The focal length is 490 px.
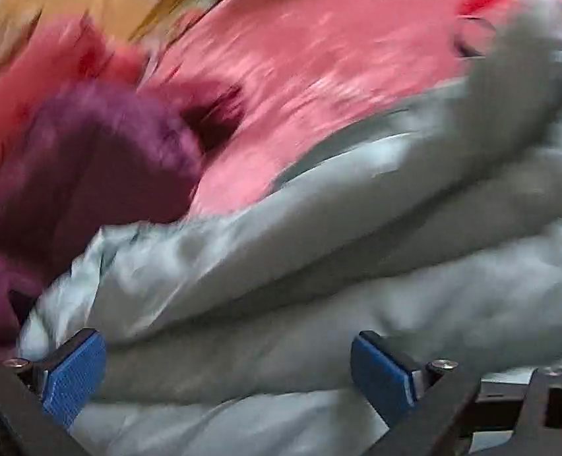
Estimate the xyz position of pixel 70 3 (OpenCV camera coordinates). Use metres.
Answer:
(-0.709, -0.778, 1.446)

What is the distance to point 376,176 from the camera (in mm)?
160

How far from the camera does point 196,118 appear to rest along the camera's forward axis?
0.62 metres

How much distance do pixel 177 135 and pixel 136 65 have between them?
797 millimetres

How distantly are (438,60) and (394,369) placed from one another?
369 millimetres

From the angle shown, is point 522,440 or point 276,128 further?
point 276,128

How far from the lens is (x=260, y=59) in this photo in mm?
751

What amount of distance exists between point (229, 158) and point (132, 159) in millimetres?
120

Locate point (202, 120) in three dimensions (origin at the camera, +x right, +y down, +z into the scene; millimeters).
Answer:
(-100, -139, 616)

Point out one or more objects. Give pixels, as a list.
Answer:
- jacket (419, 252)

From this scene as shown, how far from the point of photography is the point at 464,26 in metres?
0.42

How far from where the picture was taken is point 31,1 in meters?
1.40

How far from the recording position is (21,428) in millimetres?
66

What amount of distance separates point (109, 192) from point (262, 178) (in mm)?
151

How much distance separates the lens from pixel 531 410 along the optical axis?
75 millimetres

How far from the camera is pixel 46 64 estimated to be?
1.07 metres
